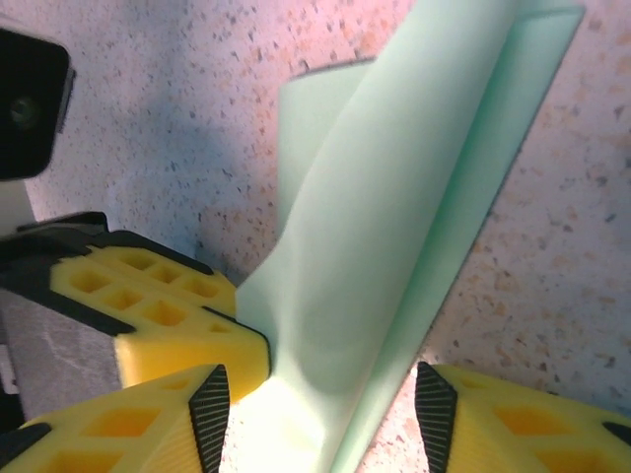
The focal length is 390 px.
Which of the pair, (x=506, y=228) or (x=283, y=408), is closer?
(x=506, y=228)

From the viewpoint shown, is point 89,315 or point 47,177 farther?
point 47,177

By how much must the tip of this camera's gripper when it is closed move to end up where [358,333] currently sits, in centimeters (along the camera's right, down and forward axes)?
(0.9, -1.1, 0.7)

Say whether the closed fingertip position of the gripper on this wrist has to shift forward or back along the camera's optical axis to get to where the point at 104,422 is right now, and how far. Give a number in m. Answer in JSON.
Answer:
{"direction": "back", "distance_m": 0.025}

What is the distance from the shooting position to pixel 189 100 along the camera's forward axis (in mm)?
160

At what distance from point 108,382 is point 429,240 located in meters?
0.084

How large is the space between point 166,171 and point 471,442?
0.163 metres

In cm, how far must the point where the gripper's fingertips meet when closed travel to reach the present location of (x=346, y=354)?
1.1

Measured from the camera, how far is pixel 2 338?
0.095 metres

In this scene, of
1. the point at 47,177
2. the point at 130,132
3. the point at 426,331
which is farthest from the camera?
the point at 47,177

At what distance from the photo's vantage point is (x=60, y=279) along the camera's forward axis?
0.334 ft

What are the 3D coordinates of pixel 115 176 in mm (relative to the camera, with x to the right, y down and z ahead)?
(-113, -36, 215)

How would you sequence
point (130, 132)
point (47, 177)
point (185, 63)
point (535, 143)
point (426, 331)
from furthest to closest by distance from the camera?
1. point (47, 177)
2. point (130, 132)
3. point (185, 63)
4. point (426, 331)
5. point (535, 143)

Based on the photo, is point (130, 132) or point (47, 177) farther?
point (47, 177)

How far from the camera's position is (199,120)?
0.156 m

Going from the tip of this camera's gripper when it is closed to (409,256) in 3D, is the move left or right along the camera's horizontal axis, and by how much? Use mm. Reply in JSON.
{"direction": "right", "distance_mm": 21}

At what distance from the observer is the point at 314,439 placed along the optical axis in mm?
115

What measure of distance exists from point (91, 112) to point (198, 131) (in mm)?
120

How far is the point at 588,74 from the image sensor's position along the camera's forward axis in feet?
0.235

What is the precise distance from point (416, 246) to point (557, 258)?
1.14 inches

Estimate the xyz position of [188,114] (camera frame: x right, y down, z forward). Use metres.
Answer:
(-0.054, -0.053, 0.161)

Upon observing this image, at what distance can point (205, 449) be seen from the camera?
78 mm

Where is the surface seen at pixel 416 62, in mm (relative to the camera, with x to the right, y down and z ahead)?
(21, -38, 82)

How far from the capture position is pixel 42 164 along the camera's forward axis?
4.86 inches

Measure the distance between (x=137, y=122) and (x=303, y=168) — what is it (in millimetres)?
118

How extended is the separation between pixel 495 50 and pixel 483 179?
0.086 ft

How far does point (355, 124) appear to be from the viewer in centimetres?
8.9
